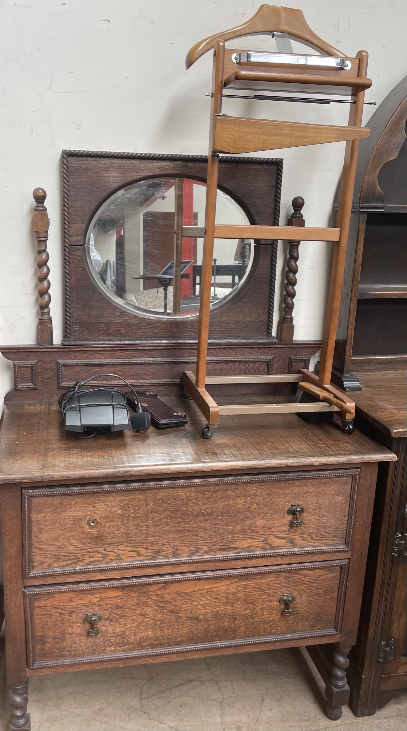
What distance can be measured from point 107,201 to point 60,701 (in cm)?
173

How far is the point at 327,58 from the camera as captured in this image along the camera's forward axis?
1.58 m

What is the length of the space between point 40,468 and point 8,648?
555 millimetres

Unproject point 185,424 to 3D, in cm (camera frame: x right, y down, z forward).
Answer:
(-6, 19, 184)

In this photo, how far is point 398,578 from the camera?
72.4 inches

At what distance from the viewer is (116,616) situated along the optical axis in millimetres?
1675

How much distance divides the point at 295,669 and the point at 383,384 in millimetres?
1125

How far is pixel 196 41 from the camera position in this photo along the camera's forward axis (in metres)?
1.90

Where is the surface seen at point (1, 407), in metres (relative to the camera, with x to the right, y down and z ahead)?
(-0.73, 0.15, 2.05)

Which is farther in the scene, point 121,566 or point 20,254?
point 20,254

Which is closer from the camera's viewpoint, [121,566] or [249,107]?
[121,566]

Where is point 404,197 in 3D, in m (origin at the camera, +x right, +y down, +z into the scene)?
(0.76, -0.63, 2.14)

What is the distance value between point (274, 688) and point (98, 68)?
2.23 m

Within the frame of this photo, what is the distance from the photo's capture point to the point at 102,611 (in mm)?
1661

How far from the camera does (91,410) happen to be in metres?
1.69

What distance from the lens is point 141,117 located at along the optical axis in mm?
1908

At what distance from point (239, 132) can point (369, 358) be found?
3.50ft

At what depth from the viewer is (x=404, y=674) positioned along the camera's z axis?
1.95 meters

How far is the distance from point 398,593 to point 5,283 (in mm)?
1675

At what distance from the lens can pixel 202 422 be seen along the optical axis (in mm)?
1867
